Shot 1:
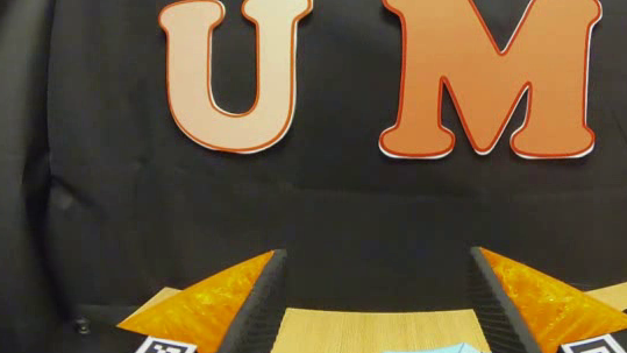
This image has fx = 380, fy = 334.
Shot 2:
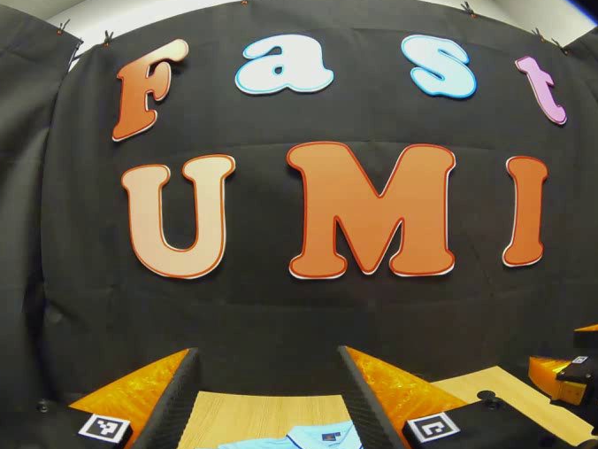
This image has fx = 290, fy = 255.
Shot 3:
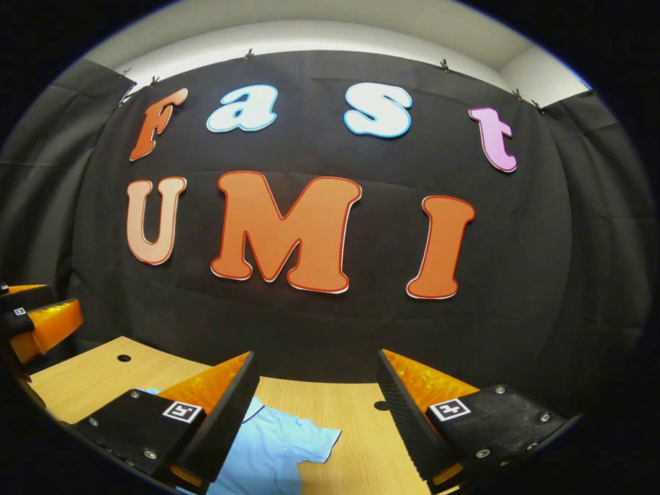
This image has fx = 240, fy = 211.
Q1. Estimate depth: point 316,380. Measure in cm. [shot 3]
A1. 58.7 centimetres

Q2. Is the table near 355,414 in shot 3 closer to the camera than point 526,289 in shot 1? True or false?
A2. False

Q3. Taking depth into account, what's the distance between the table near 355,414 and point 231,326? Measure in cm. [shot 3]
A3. 43.0 centimetres

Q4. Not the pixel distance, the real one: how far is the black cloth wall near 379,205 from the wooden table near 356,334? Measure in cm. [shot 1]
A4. 28.8 centimetres

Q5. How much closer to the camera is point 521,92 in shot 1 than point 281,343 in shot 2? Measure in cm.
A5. 8.9 centimetres

